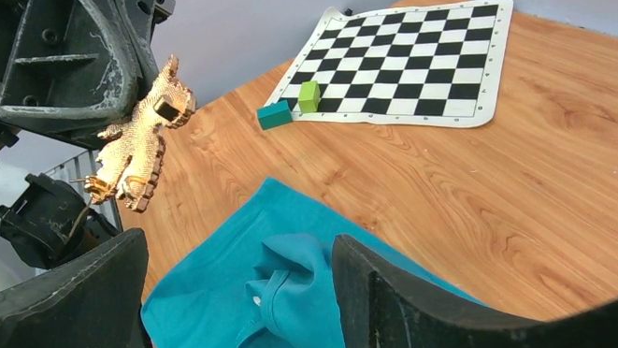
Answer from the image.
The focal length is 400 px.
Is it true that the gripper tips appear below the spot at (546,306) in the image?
no
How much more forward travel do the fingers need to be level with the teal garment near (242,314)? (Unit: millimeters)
66
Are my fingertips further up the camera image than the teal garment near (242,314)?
yes
